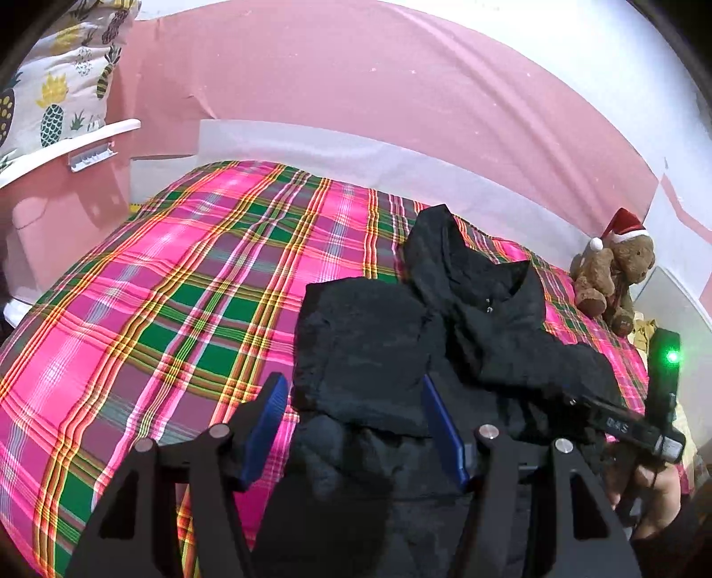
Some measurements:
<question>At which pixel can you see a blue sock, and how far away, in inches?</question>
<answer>blue sock not visible</answer>
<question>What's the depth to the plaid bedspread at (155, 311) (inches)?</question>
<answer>about 10.1 in</answer>
